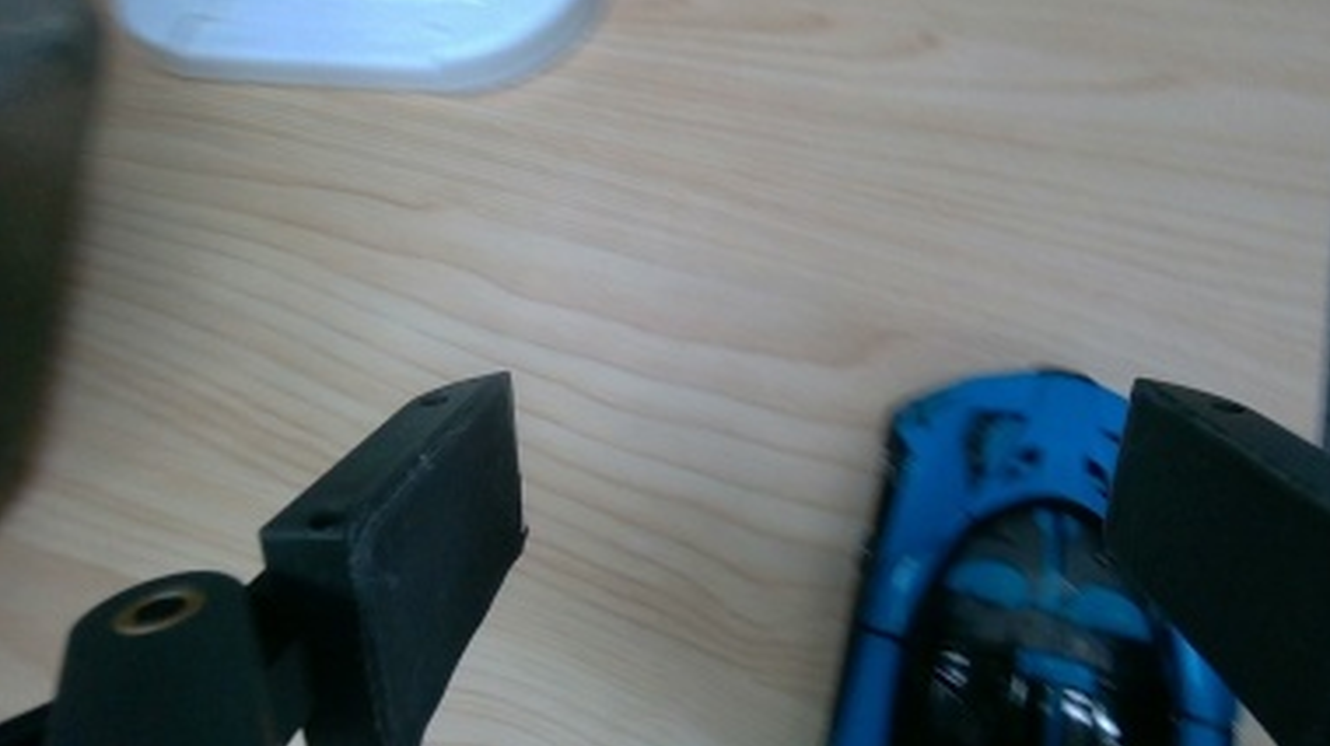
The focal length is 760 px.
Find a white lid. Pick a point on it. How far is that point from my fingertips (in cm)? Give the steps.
Where the fingertips would meet: at (797, 428), depth ≈ 11.2 cm
White lid: at (362, 19), depth ≈ 24.0 cm
Forward = object depth - fingertip depth = 24.0 - 11.2 = 12.8 cm
Right of the fingertips ≈ -12.8 cm
Down from the fingertips ≈ -12.2 cm
Total distance = sqrt(forward^2 + right^2 + down^2) = sqrt(12.8^2 + (-12.8)^2 + (-12.2)^2) = 21.8 cm
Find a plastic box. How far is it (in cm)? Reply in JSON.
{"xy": [36, 194], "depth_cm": 23.6}
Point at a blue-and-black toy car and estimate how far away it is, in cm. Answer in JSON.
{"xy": [1020, 611], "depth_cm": 12.8}
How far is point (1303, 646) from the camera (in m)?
0.07
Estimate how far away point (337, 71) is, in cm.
23.6
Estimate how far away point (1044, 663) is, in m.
0.12
